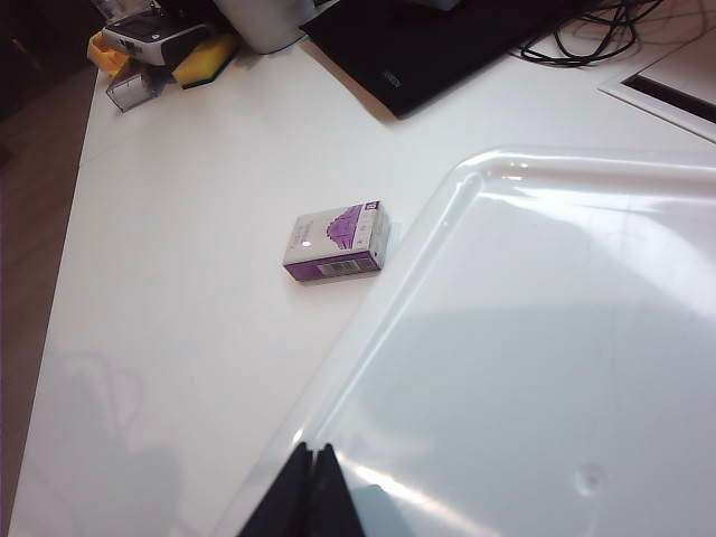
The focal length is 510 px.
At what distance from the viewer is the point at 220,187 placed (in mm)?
575

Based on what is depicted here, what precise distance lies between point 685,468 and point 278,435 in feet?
0.713

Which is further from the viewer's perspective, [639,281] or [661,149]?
[661,149]

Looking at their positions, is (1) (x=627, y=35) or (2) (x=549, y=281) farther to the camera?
(1) (x=627, y=35)

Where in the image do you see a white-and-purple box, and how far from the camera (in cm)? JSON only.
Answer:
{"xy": [337, 239], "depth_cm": 38.3}

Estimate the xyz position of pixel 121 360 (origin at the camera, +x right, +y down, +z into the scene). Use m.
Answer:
(-0.207, 0.080, 0.436)

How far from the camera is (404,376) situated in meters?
0.303

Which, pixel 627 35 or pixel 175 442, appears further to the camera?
pixel 627 35

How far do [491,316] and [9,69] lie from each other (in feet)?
12.583

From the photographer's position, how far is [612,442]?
236mm

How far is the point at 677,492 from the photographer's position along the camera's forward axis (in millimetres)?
216

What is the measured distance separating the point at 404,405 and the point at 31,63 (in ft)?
12.472

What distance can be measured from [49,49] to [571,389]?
380.2cm

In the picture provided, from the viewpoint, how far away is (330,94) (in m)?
0.619

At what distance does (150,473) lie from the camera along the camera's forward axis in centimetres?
34.2

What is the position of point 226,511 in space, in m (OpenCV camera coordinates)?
(-0.081, 0.143, 0.299)

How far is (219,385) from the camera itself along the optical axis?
371 millimetres

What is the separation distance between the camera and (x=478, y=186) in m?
0.394
